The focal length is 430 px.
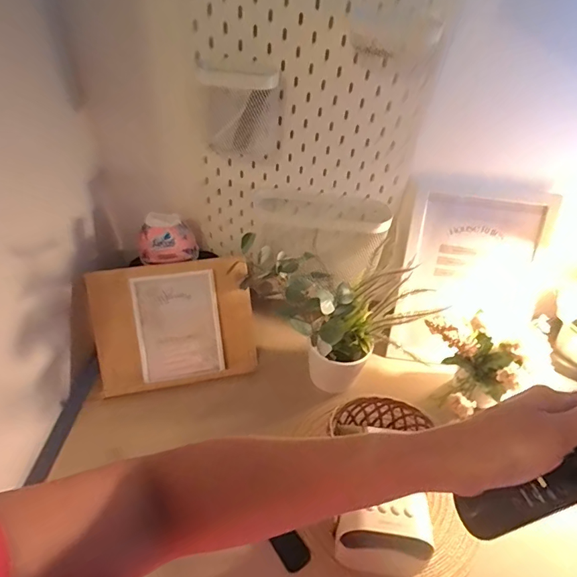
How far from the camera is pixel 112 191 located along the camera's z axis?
2.622 feet

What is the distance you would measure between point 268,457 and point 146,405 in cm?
45.1

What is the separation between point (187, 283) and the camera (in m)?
0.709

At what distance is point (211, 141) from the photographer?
653 mm

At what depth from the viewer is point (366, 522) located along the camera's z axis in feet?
1.638

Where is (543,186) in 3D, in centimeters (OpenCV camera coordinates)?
(41.0, -16.4, 68.7)

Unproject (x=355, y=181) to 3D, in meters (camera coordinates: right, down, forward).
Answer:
(0.111, -0.177, 0.710)

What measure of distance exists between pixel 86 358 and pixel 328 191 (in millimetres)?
475

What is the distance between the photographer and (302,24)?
21.51 inches

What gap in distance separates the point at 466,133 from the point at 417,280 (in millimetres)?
249

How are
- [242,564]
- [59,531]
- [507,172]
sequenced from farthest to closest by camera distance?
1. [507,172]
2. [242,564]
3. [59,531]

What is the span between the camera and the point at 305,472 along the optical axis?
0.302 m

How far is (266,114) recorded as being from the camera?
621 mm

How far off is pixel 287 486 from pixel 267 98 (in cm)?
49.7

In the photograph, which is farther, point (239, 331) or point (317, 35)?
point (239, 331)

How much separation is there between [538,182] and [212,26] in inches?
21.36

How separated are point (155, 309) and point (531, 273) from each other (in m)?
0.633

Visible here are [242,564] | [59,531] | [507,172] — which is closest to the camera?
[59,531]

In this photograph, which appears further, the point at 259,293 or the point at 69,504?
the point at 259,293

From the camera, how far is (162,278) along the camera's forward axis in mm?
704

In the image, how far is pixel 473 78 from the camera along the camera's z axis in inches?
23.31

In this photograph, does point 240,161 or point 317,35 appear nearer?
point 317,35

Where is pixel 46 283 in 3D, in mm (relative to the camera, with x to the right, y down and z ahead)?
(-353, -7, 634)
